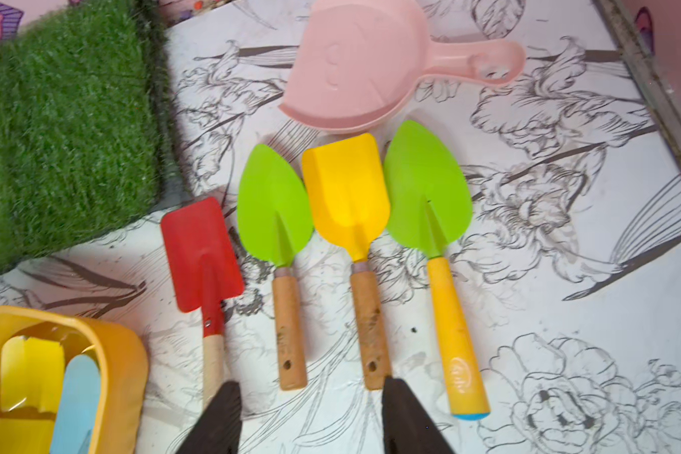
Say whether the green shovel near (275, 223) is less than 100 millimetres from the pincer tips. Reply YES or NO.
NO.
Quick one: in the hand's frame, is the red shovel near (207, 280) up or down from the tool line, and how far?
107 millimetres down.
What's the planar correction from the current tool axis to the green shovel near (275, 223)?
36 millimetres to the left, 64 millimetres down.
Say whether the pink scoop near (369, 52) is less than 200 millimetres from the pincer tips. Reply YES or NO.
NO.
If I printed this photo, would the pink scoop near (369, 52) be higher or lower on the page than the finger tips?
Higher.
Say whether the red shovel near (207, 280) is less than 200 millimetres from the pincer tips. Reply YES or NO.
NO.
